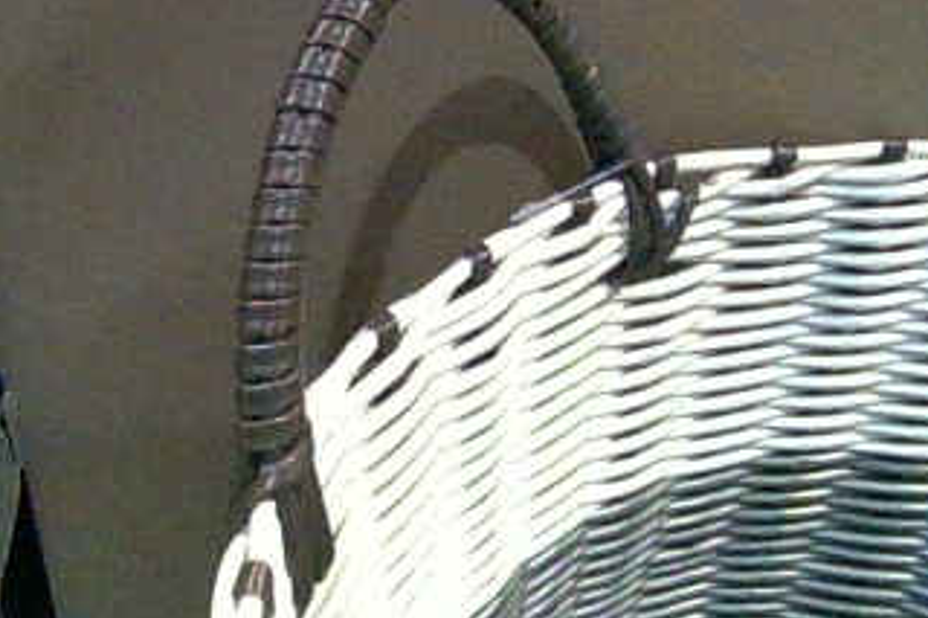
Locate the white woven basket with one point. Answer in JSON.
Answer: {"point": [746, 401]}
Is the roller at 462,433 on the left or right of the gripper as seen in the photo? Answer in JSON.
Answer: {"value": null}
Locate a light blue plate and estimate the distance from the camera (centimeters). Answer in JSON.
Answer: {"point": null, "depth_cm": null}
